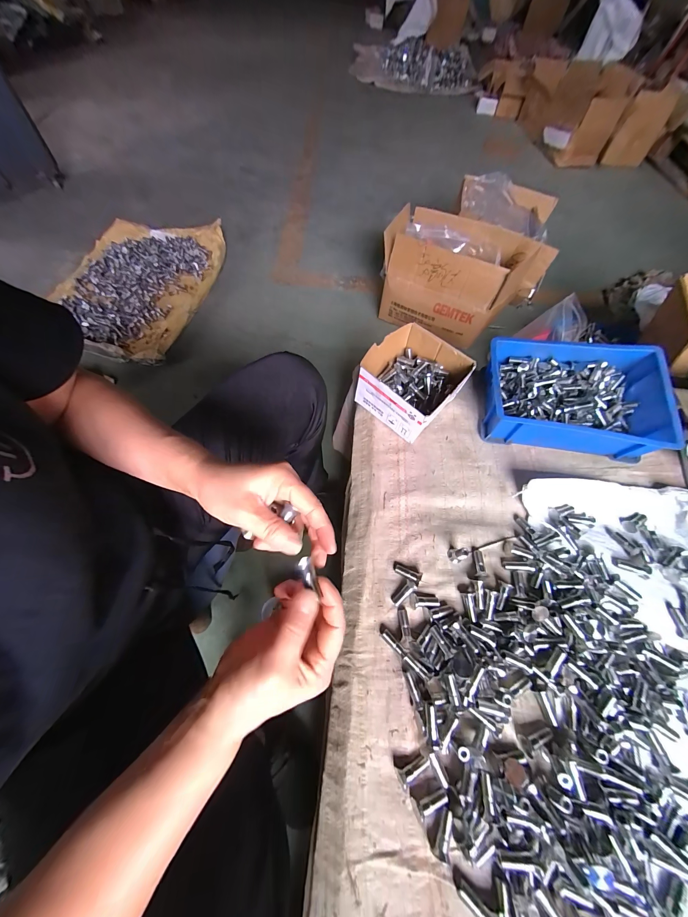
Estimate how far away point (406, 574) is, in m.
0.383
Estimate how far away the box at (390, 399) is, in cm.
49.2
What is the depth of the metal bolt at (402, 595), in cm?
37.8
